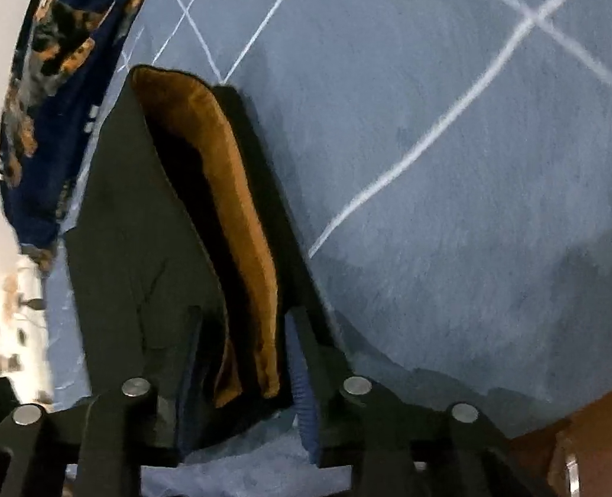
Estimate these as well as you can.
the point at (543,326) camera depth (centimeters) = 9
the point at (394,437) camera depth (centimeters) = 7
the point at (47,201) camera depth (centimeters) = 53
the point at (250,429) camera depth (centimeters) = 16
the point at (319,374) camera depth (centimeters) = 9
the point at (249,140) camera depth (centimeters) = 18
